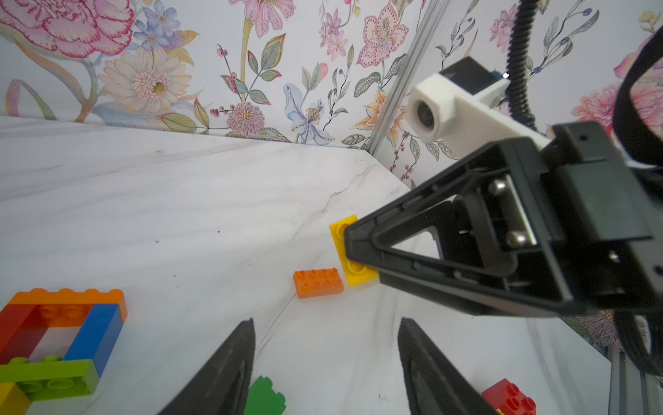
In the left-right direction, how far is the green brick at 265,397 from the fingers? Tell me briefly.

Just about 2.0 in to the left.

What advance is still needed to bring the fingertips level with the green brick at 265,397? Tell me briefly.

1.5 in or so.

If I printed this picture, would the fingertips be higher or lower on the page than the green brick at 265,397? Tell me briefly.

In the picture, the fingertips appear higher than the green brick at 265,397.

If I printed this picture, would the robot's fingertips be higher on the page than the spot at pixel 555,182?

No.

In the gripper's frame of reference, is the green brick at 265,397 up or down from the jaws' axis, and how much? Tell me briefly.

5.1 in down in the wrist view.

